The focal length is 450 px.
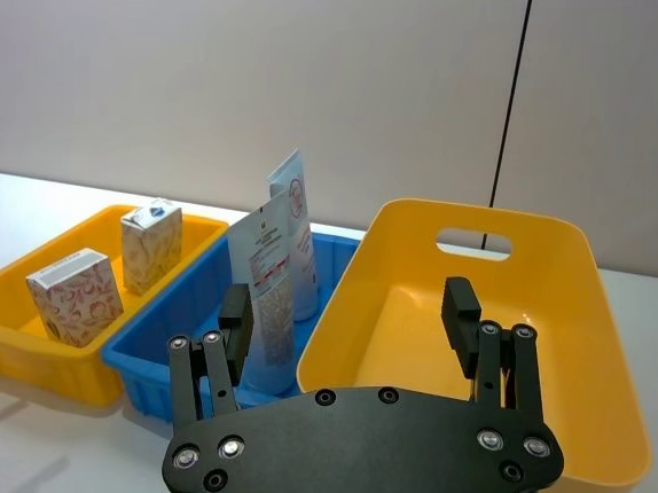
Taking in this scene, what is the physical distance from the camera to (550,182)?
56.9 centimetres

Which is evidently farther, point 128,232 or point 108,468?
point 128,232

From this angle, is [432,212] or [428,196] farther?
[428,196]

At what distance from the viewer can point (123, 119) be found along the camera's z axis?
0.717m

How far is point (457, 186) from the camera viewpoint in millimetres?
610

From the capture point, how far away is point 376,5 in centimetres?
52.2

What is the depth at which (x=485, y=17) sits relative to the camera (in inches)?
19.53

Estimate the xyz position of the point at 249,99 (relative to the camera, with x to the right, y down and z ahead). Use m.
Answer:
(-0.113, -0.209, 0.635)

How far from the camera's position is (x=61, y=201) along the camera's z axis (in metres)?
0.754

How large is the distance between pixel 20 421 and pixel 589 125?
0.658 meters

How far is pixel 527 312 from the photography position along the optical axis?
49.7 centimetres

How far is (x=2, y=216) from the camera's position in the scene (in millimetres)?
708

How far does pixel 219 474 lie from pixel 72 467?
33.1cm

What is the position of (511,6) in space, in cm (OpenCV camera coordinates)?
(19.9, -26.2, 48.3)

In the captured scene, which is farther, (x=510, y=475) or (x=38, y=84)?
(x=38, y=84)

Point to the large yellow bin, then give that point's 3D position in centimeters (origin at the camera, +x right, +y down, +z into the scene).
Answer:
(580, 314), at (22.6, 6.1, 40.2)

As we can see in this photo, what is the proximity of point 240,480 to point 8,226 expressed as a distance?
75.1 centimetres

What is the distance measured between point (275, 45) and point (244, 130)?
0.133 meters
